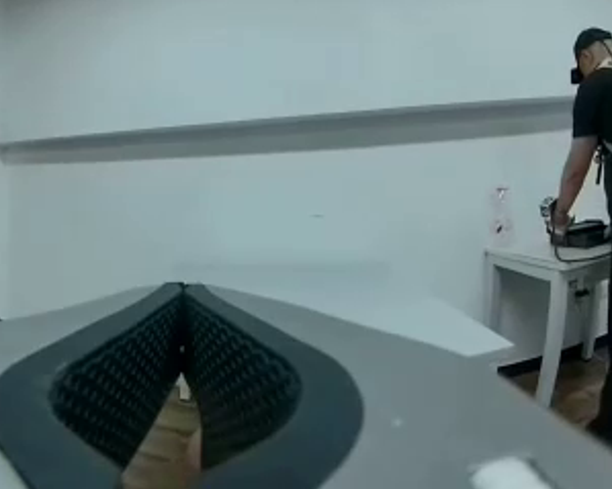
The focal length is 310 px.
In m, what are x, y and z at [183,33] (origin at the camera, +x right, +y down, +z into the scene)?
(-0.594, -1.099, 1.279)

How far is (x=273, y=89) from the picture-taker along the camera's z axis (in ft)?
4.42

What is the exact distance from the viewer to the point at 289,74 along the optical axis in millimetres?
1341

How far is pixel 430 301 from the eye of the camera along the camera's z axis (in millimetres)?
1639

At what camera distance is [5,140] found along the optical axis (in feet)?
4.33

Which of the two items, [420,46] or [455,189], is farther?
[455,189]

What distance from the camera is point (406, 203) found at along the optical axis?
1.55m

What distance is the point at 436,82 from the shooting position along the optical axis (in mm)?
1377

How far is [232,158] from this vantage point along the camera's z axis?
4.845 ft

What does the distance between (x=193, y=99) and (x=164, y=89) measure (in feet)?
0.59

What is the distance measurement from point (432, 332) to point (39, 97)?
263.3cm

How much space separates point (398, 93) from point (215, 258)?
46.68 inches

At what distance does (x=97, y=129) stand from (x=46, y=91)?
552mm

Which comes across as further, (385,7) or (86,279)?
(86,279)

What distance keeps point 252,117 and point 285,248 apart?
651 mm

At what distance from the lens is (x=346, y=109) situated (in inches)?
54.17

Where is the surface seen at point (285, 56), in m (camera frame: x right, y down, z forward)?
(-0.050, -0.888, 1.327)

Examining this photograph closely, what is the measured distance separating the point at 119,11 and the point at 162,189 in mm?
1158

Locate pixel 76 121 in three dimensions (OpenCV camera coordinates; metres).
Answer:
(-1.279, -0.640, 1.324)

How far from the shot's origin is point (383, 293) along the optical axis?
1.62 m
